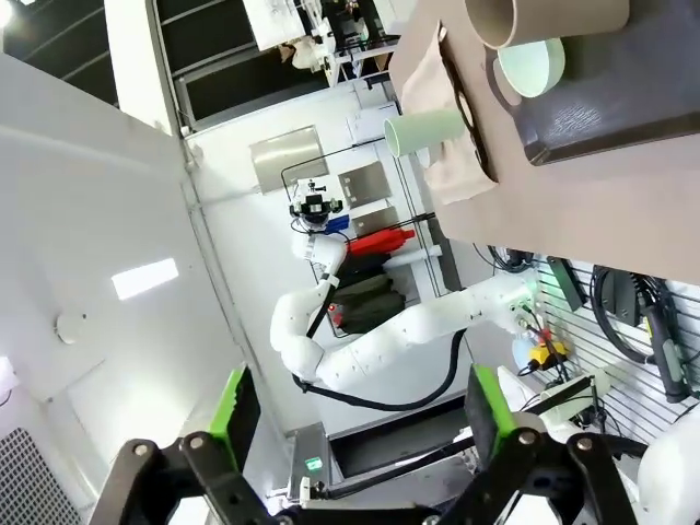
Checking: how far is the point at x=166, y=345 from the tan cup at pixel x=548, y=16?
~2.98 m
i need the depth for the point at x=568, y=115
That's 0.45 m.
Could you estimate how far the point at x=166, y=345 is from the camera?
Roughly 2.69 m.
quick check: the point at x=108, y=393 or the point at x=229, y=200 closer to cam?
That would be the point at x=108, y=393.
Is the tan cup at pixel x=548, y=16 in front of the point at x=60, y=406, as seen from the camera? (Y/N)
Y
